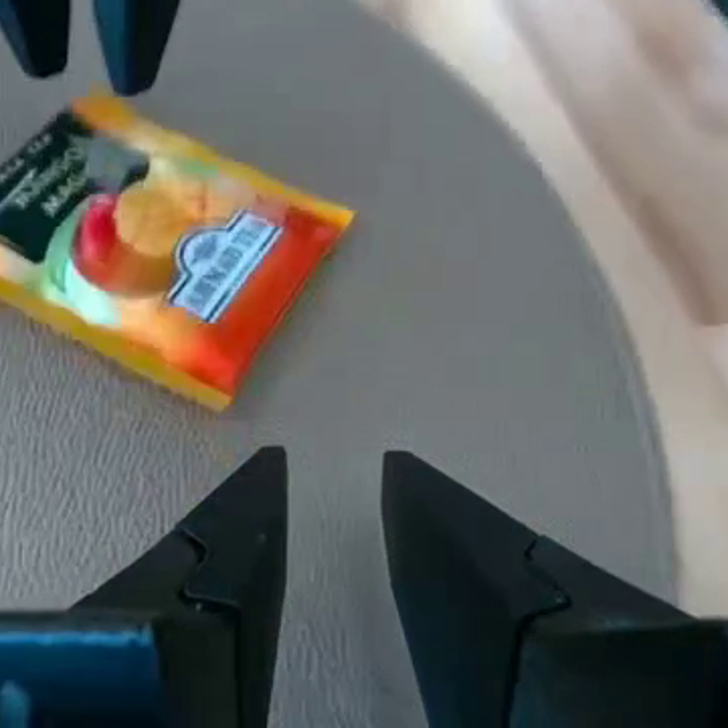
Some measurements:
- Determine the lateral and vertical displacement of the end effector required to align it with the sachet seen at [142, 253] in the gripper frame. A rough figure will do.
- Move 0.04 m to the left and 0.03 m up.
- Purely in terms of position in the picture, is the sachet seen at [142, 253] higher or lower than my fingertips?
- The sachet seen at [142, 253] is higher in the picture.
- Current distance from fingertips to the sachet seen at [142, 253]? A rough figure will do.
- It measures 0.07 m.
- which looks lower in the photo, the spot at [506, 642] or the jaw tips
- In the photo, the spot at [506, 642] appears lower than the jaw tips.
